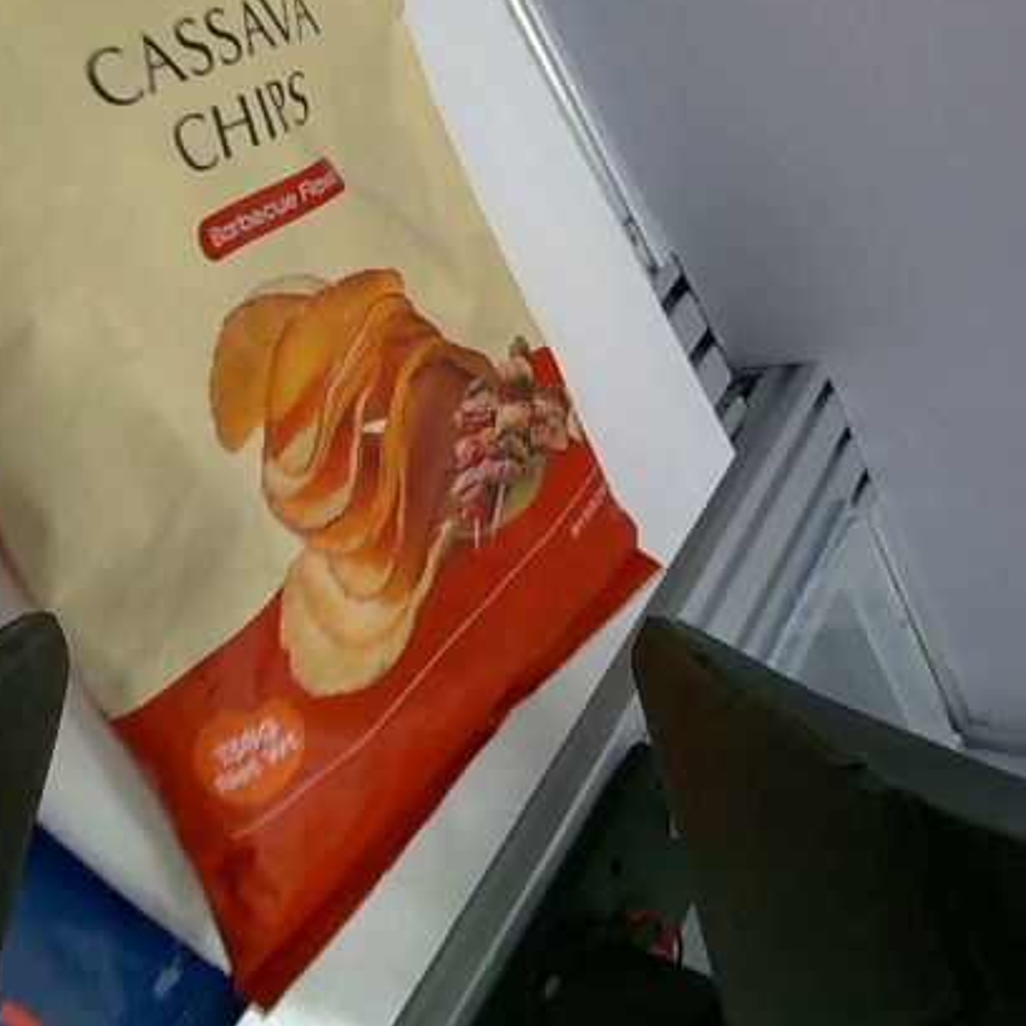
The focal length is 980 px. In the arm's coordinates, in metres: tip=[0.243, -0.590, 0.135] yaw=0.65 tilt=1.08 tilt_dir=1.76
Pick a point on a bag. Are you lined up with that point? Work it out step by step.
Bag: pixel (109, 167)
Going straight down, the gripper lands at: (132, 619)
Error right in the image ≈ -0.015 m
Error up in the image ≈ 0.087 m
Image right, in the arm's axes = (cos(yaw), sin(yaw)) = (cos(0.65), sin(0.65)) = (0.796, 0.605)
Image up, in the arm's axes = (-sin(yaw), cos(yaw)) = (-0.605, 0.796)
Move = error right × image right + error up × image up = -0.015 × (0.796, 0.605) + 0.087 × (-0.605, 0.796) = (-0.065, 0.060) m
Target = tip + move = (0.243, -0.590) + (-0.065, 0.060) = (0.178, -0.530) m
Distance to move = √((-0.065)² + 0.060²) = 0.088 m
Lined up (within 0.02 m)? 0.088 ≥ 0.02, so no
